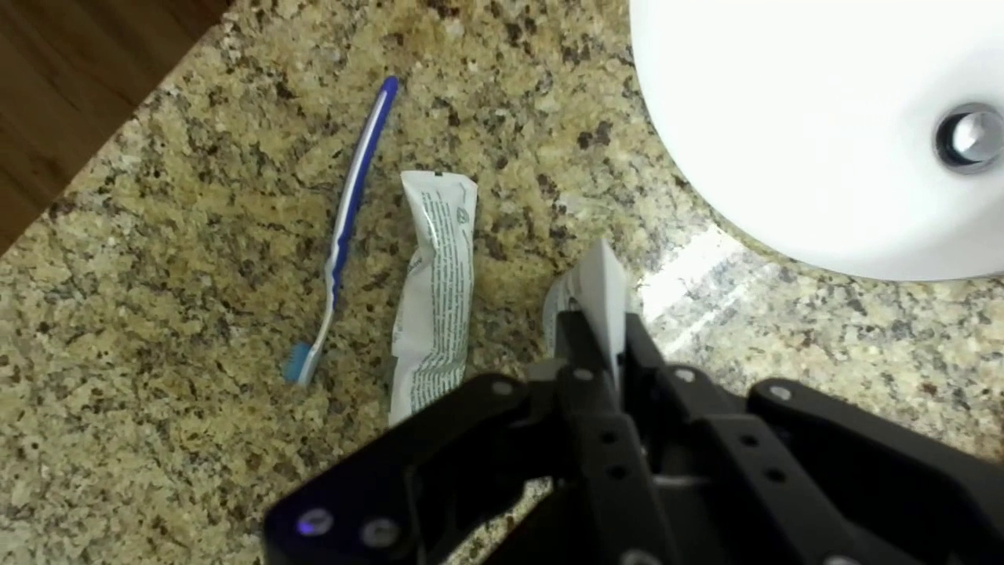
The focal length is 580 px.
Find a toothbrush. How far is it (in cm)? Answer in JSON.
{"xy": [353, 204], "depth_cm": 32.8}
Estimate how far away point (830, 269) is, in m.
0.31
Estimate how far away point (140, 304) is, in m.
0.36
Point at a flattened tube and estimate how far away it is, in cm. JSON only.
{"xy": [435, 298], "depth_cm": 30.5}
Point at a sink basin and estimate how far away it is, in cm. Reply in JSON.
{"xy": [769, 157], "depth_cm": 31.1}
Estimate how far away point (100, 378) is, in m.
0.37
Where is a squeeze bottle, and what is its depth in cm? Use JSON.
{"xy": [602, 275], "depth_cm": 15.9}
